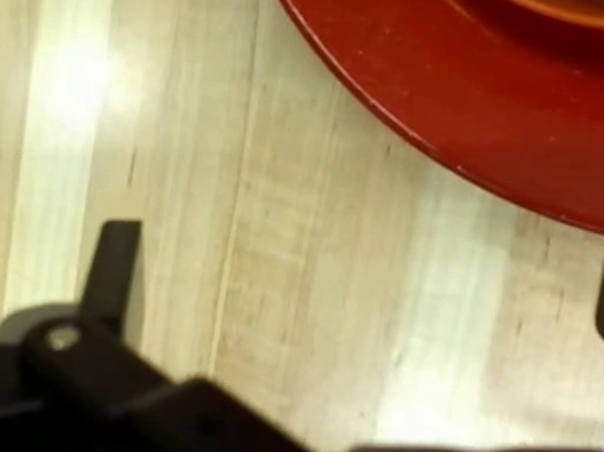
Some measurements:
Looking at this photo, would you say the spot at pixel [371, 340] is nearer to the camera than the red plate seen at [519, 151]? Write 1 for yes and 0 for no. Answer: 0
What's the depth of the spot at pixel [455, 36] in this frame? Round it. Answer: 22 cm
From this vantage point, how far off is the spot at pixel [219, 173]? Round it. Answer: 26 cm
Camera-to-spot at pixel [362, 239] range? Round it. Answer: 25 cm
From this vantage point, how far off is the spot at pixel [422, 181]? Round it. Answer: 24 cm
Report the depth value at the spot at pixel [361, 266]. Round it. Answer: 25 cm
